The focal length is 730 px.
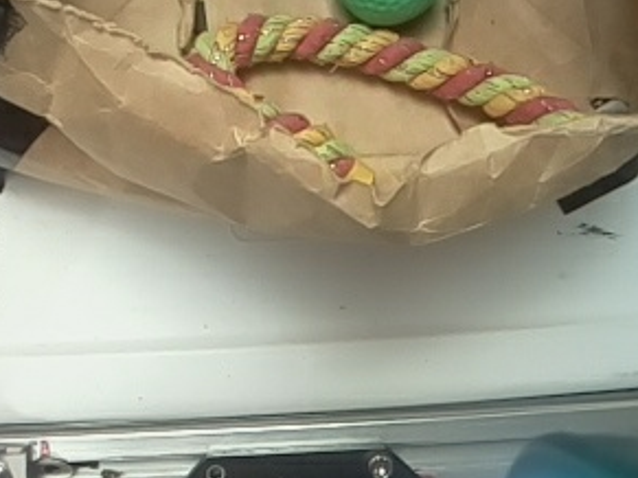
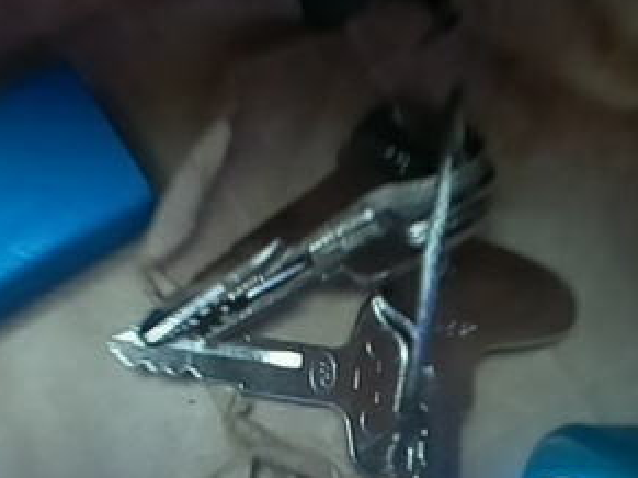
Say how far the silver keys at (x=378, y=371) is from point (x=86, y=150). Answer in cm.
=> 5.9 centimeters
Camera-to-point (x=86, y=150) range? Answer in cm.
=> 11.2 centimeters
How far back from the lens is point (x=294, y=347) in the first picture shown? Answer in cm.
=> 27.7 centimeters
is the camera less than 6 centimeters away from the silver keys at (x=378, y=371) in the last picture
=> no
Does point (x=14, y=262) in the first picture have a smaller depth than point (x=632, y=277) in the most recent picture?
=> no
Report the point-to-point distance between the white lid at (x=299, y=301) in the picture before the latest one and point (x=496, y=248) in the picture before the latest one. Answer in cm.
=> 7.8 centimeters
